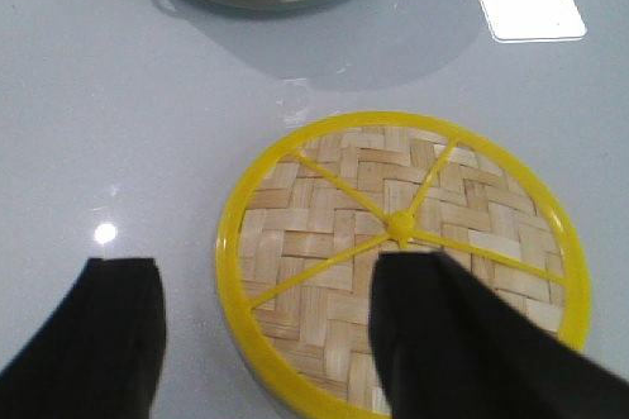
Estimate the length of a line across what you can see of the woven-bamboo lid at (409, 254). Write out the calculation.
Actual size ≈ 21.8 cm
Opposite edges: (238, 343), (542, 185)
Size in the image = sqrt((542 - 238)^2 + (343 - 185)^2) = 343 px
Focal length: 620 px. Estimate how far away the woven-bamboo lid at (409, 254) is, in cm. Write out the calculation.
Depth = focal length * actual size / size in the image = 620 * 21.8 / 343 = 39.4 cm
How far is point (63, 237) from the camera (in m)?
0.416
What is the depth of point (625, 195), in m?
0.422
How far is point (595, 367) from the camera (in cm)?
7.2
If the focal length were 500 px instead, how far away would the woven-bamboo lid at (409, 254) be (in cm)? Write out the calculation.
Depth = focal length * actual size / size in the image = 500 * 21.8 / 343 = 31.8 cm
